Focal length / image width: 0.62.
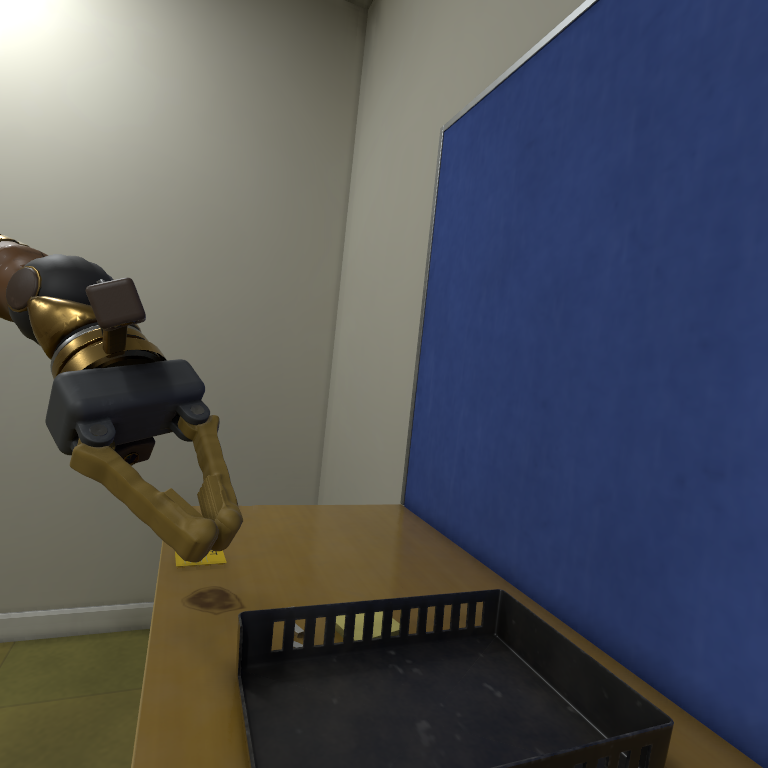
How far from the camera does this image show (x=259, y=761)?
0.407m

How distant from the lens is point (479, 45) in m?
1.155

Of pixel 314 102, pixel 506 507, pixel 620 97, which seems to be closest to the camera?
pixel 620 97

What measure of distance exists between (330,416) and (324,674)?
5.042 feet

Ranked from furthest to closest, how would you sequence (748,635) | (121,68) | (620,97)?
(121,68)
(620,97)
(748,635)

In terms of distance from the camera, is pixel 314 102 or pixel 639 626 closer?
pixel 639 626

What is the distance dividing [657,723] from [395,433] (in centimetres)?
101.4

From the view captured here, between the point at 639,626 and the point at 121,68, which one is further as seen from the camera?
the point at 121,68

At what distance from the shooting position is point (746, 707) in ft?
1.594

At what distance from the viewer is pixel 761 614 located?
1.578 ft

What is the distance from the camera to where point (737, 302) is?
528mm

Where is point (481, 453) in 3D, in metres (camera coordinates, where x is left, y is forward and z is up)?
(-0.191, 0.950, -0.136)

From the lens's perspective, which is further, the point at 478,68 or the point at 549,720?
the point at 478,68

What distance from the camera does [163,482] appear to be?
1.876m

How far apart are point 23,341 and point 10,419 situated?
0.274 metres

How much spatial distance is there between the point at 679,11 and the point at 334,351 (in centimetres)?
160.4

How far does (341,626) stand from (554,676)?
0.258 meters

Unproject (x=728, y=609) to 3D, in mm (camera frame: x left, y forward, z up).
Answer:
(-362, 509, -237)

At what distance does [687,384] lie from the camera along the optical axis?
1.878ft

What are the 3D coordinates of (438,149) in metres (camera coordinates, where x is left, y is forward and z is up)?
(-0.139, 1.234, 0.597)

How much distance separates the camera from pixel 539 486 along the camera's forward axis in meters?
0.790

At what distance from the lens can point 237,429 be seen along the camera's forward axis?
77.43 inches

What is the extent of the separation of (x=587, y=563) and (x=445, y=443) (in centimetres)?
44.1
